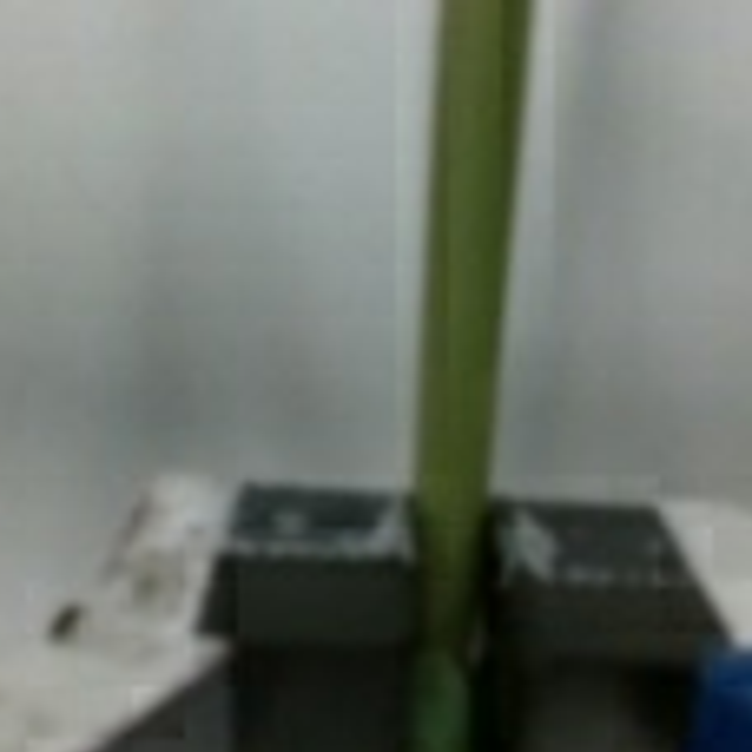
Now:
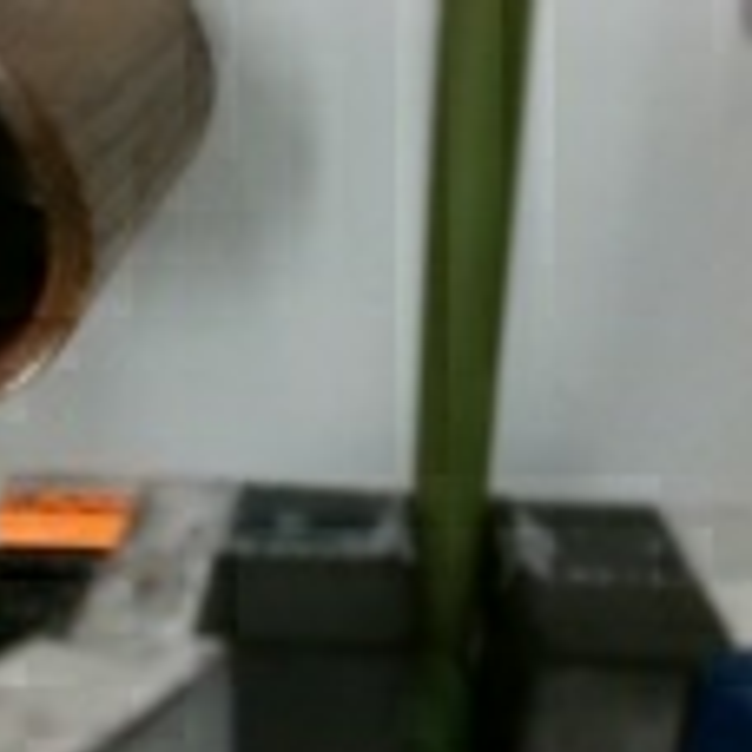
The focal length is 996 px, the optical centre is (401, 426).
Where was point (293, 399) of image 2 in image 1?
out of view
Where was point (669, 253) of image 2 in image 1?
out of view
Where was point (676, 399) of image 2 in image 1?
out of view
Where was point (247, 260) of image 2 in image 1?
out of view
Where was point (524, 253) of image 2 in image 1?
out of view
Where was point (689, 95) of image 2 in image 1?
out of view
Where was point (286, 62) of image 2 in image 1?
out of view
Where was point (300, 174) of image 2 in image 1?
out of view
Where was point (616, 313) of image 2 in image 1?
out of view
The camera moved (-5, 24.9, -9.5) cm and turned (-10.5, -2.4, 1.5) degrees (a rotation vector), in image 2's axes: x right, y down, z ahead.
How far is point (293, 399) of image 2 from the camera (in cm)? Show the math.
In image 1: out of view, so can't triangulate
Depth ~ 37.8 cm
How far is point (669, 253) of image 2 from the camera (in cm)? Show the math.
In image 1: out of view, so can't triangulate
Depth ~ 34.7 cm
